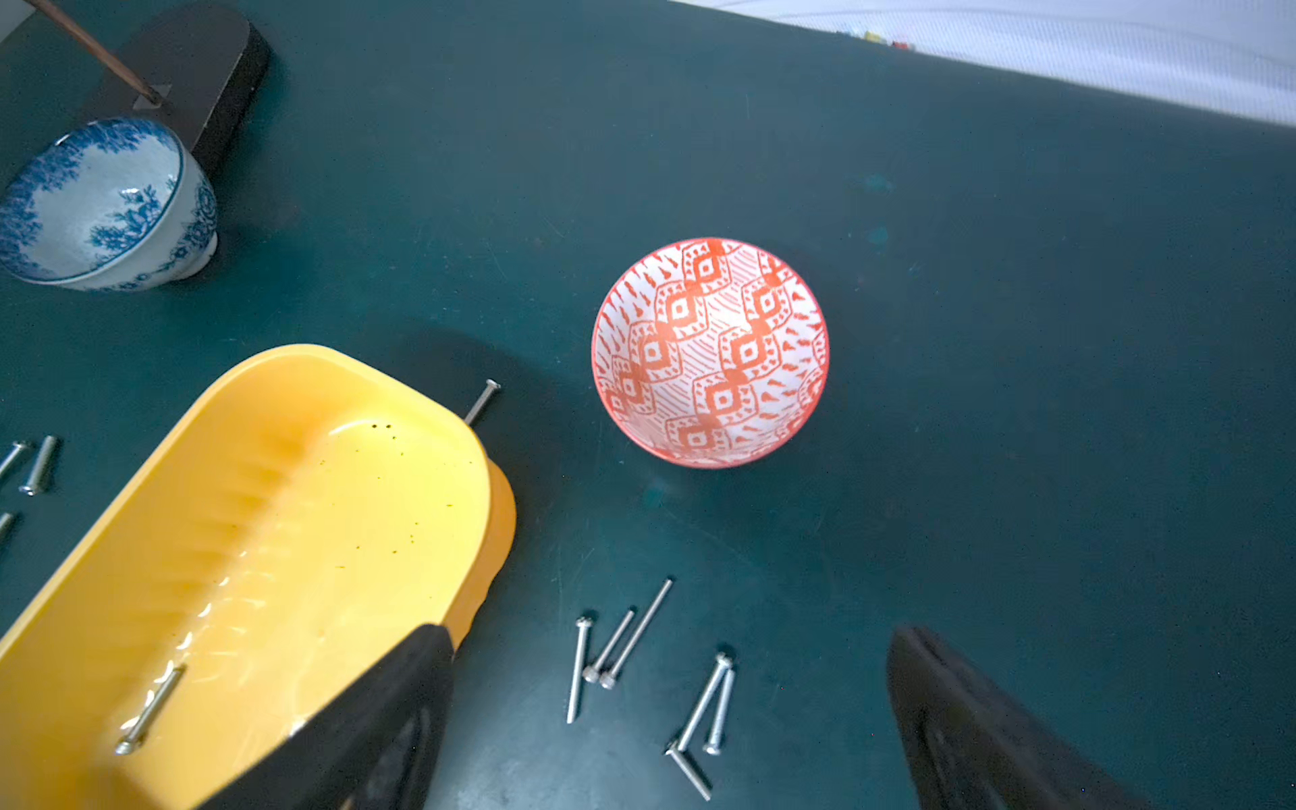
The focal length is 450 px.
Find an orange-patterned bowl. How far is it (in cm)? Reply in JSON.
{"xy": [709, 327], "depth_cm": 27.6}
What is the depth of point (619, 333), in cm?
24.8
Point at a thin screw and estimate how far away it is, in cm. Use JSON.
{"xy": [609, 676], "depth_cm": 22.8}
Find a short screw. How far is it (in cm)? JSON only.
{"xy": [582, 622], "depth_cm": 23.7}
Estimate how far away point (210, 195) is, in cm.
30.4
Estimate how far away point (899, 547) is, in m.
0.244
